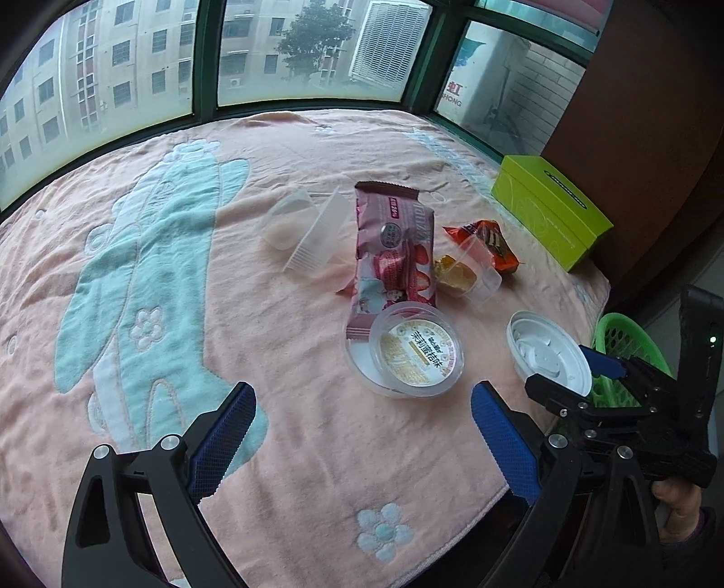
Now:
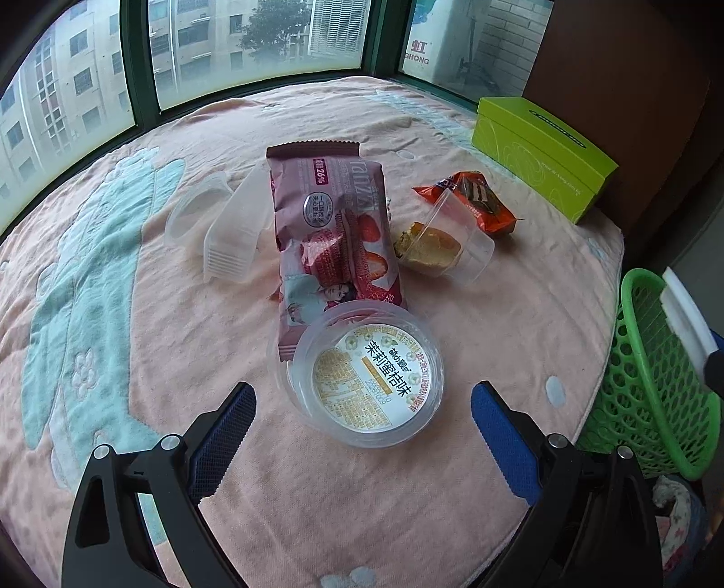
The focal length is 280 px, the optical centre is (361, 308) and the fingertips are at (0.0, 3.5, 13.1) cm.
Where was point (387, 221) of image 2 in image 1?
[432, 252]
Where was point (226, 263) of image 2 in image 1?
[309, 260]
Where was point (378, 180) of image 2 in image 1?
[431, 221]
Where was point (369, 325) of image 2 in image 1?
[416, 320]
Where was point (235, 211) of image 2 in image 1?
[322, 222]
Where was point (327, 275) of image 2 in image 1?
[390, 281]
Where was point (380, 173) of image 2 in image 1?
[432, 217]
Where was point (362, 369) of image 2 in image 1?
[409, 349]
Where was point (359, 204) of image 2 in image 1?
[417, 237]
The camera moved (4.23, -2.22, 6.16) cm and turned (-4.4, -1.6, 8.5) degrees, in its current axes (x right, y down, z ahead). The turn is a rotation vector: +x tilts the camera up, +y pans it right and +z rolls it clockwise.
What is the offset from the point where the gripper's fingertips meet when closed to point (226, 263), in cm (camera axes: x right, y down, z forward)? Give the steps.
In image 1: (309, 260)
Lens distortion: too large to triangulate
Depth by eye: about 16.1 cm
Right of the camera: about -8.6 cm
Down from the camera: about -2.8 cm
From the fingertips = (right, down, depth) - fingertips = (-8.6, -2.8, 16.1) - (0.0, 3.5, 13.1) = (-8.6, -6.3, 3.0) cm
Between the fingers? no
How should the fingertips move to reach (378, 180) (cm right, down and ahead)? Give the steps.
In image 1: (431, 221)
Lens distortion: small
With the camera's turn undone = (431, 221) rotated by (4.4, 1.6, -8.5) degrees = (426, 186)
Parallax in x = 426 - 378 = 48 px
Pixels from centre = 426 - 361 = 65 px
Depth = (focal length * move right - pixels from centre * move ahead) / parallax = (280 * 4.23 - 65 * 6.16) / 48 = (1184.4 - 400.4) / 48 = 784 / 48 = 16.3 cm
Right of the camera: about 1.1 cm
Down from the camera: about -8.0 cm
From the fingertips = (right, down, depth) - fingertips = (1.1, -8.0, 16.3) - (0.0, 3.5, 13.1) = (1.1, -11.5, 3.2) cm
Between the fingers? no
